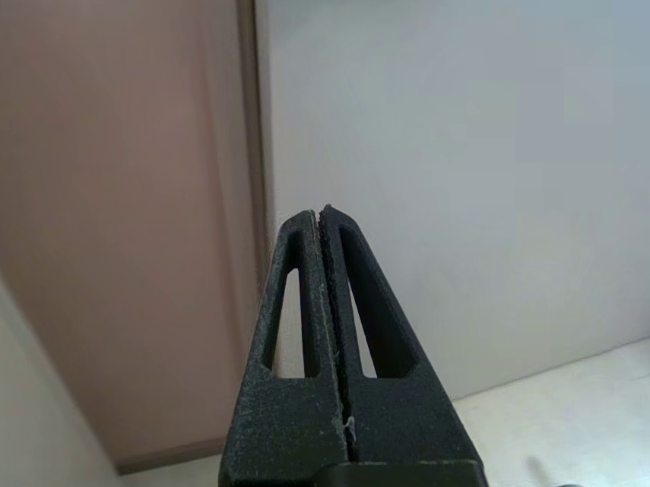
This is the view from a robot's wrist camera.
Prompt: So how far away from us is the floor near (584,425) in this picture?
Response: Close to 998 millimetres.

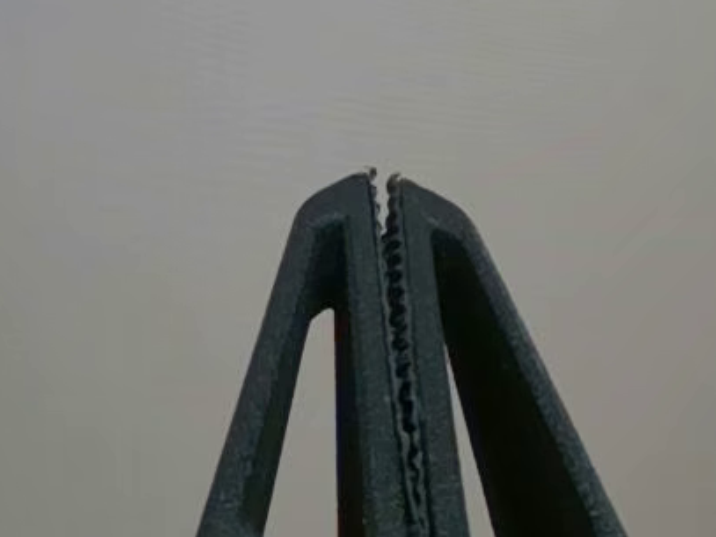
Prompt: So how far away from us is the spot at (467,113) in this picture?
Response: Close to 528 millimetres.

